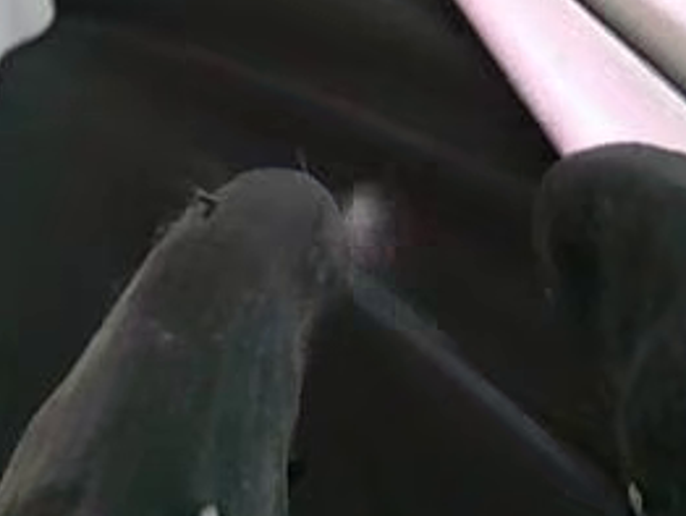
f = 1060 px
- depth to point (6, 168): 323 millimeters
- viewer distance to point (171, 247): 80 millimeters
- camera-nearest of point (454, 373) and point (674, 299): point (674, 299)
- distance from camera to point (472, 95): 333 millimeters
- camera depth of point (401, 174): 303 millimeters
